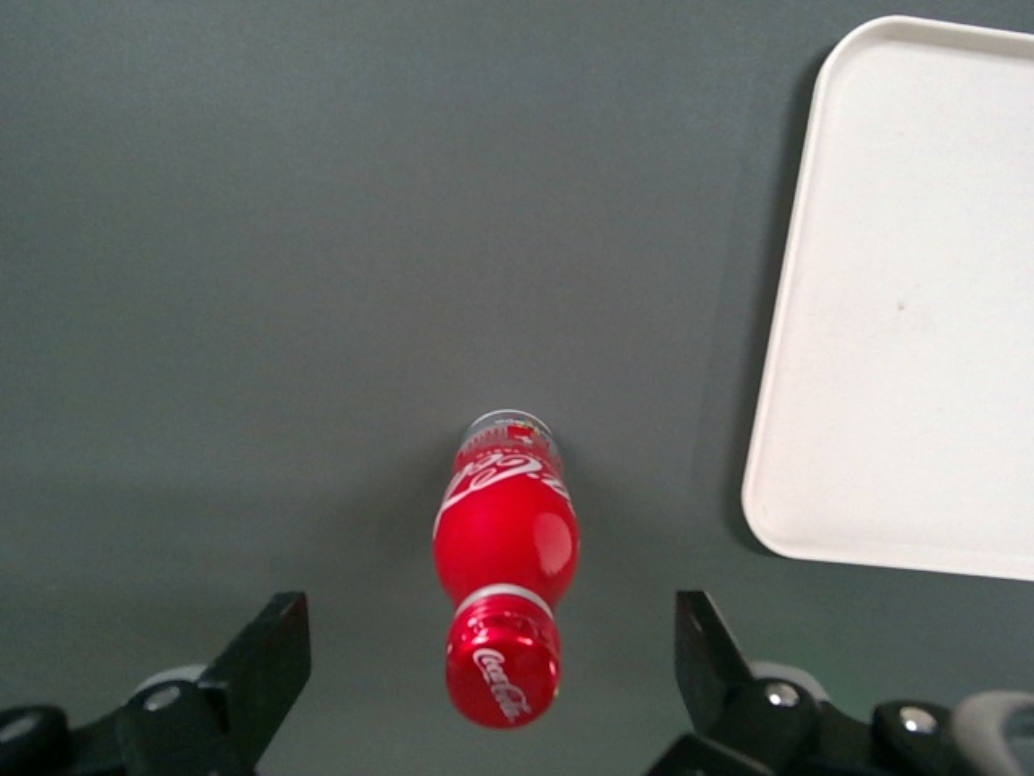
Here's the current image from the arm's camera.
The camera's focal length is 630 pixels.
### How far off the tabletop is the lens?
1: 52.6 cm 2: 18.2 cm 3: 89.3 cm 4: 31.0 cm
4

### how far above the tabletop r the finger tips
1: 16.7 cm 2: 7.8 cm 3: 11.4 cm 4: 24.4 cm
1

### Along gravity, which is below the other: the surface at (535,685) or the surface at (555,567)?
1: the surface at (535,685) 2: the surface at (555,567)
2

